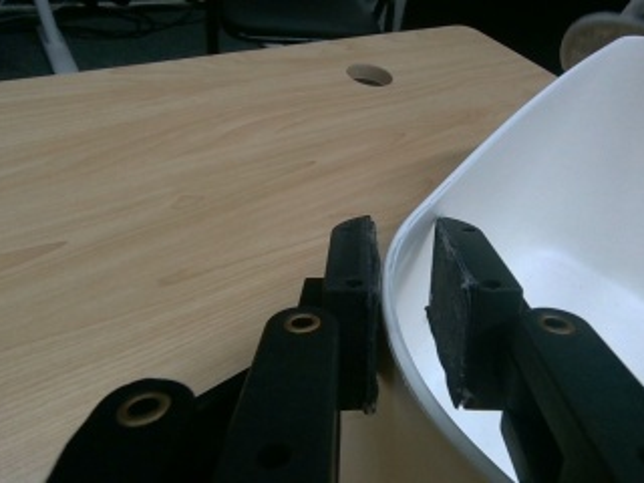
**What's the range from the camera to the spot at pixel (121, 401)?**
Roughly 6.2 cm.

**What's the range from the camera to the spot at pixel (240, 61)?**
Roughly 44.3 cm.

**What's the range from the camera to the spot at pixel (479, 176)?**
Roughly 16.2 cm.

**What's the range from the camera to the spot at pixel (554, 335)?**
Roughly 6.5 cm.

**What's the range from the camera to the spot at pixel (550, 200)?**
Roughly 24.9 cm.

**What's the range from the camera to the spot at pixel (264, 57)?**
Roughly 45.7 cm.

